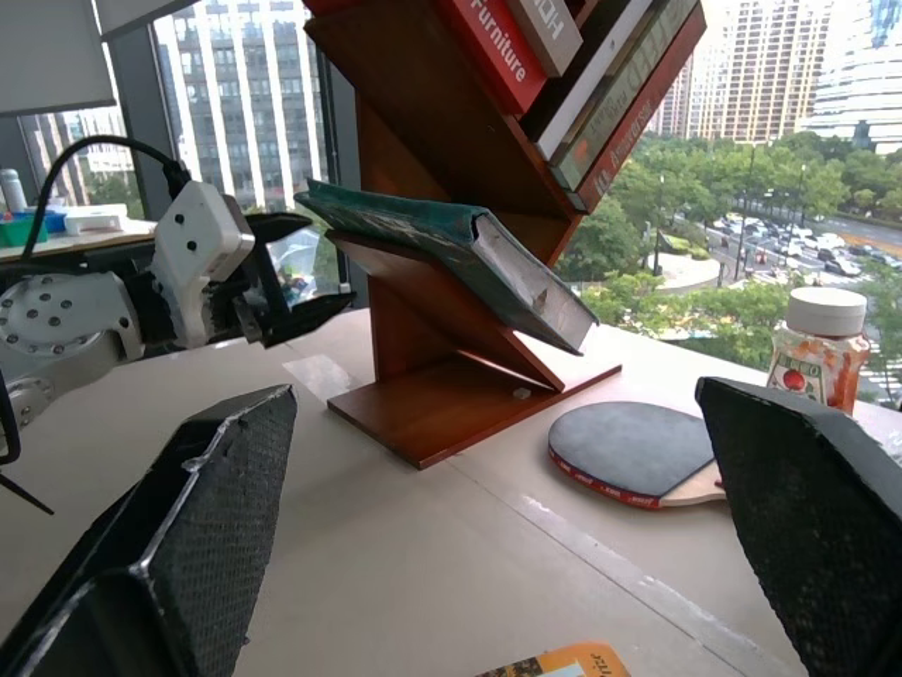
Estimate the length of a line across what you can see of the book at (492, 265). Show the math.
True size ≈ 20.0 cm
Endpoints: (362, 192), (595, 323)
Size in the image = √((595 - 362)² + (323 - 192)²) = 267 px
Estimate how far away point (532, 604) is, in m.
0.310
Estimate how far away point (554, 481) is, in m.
0.413
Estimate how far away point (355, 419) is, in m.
0.501
